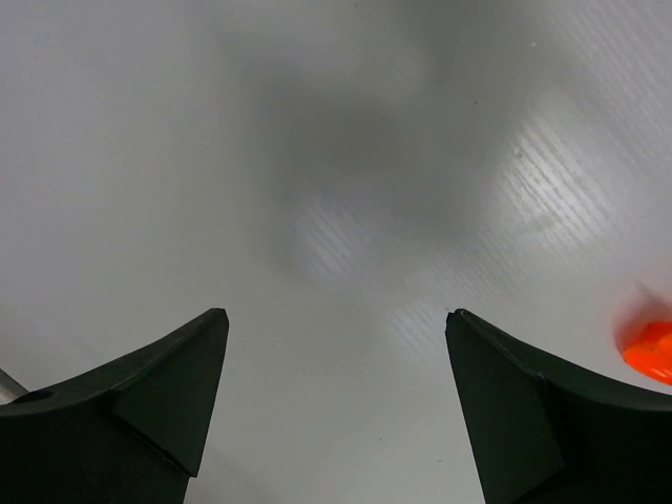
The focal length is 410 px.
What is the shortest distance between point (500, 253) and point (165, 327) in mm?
217

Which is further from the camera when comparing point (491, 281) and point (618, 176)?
point (491, 281)

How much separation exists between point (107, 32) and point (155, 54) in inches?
1.05

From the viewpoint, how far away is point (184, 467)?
4.22 inches

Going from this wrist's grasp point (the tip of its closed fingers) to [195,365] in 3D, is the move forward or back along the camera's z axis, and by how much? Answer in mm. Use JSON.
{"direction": "back", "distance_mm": 33}

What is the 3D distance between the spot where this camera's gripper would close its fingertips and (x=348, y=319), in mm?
93

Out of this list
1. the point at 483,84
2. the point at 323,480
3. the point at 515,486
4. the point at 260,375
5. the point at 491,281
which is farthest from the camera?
the point at 323,480

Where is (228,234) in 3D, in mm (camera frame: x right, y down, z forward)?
(-65, -13, 234)

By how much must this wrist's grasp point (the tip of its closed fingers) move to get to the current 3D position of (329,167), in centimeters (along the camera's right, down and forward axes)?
(-0.4, -6.6, 5.5)

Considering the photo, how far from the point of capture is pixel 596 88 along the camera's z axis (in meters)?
0.16

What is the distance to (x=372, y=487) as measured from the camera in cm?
30.1

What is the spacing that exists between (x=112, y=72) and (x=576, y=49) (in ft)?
0.71

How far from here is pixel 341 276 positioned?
22.9 centimetres

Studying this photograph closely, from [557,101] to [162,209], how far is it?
0.21 metres

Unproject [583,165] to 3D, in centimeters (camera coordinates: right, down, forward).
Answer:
(10.4, -4.0, 17.7)

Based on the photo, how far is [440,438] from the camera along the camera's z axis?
10.39 inches

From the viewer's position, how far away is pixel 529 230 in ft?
0.64

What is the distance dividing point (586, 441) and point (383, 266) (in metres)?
0.16

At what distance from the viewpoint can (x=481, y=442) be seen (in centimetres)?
11.5

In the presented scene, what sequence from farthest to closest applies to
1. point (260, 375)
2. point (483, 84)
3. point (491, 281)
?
1. point (260, 375)
2. point (491, 281)
3. point (483, 84)

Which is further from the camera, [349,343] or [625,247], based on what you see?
[349,343]

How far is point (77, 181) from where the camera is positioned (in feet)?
0.80

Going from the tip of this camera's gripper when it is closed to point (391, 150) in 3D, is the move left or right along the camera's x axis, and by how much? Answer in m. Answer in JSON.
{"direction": "right", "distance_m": 0.025}

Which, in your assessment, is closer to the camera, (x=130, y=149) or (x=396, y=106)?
(x=396, y=106)

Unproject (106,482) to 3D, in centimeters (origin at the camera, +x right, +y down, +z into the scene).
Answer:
(-4.2, 4.0, 7.2)

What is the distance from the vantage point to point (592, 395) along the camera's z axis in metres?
0.07
